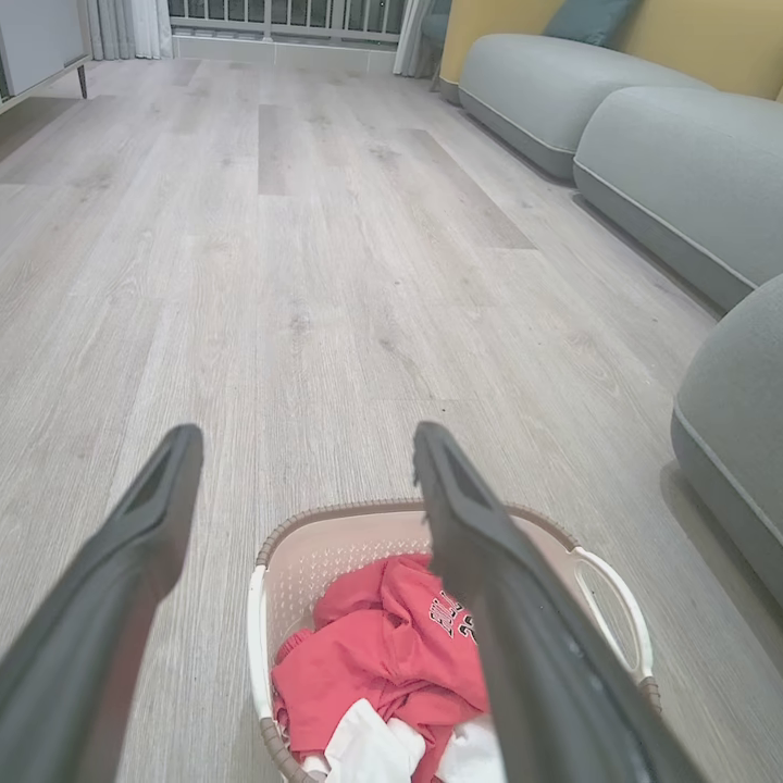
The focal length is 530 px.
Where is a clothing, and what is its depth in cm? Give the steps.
Position in the image: (387, 654)
Edges: (313, 615), (452, 730)
Size in the image = √((452 − 313)² + (730 − 615)²) = 180 px
Physical size ≈ 16.2 cm
Distance from the camera = focal length × physical size / size in the image = 530 × 16.2 / 180 = 47.7 cm
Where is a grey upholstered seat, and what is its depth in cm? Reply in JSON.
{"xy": [749, 186], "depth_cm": 107.2}
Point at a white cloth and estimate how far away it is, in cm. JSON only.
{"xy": [480, 754], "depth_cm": 42.0}
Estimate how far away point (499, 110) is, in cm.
225.0
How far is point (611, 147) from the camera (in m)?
1.54
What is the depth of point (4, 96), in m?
1.56
